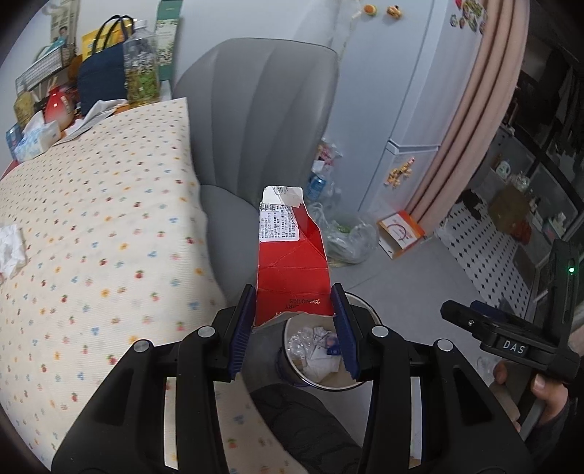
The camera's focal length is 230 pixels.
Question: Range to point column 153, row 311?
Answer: ~13.4cm

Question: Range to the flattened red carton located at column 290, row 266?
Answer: ~14.6cm

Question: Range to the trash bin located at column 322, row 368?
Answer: ~59.5cm

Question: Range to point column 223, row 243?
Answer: ~54.0cm

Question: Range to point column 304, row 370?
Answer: ~58.8cm

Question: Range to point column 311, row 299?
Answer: ~13.1cm

